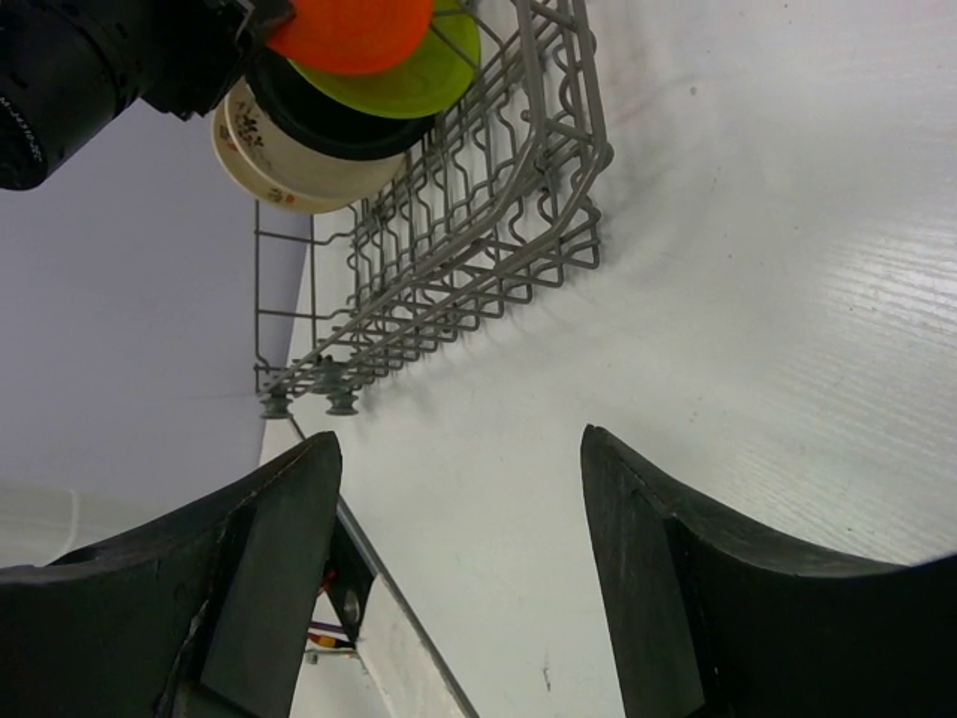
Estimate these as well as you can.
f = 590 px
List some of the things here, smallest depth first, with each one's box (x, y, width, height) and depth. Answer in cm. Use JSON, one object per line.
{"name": "gray wire dish rack", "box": [256, 0, 357, 419], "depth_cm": 23.7}
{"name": "lime green bowl", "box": [290, 0, 191, 120], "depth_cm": 40.5}
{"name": "black bowl", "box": [245, 49, 190, 113], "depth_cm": 42.0}

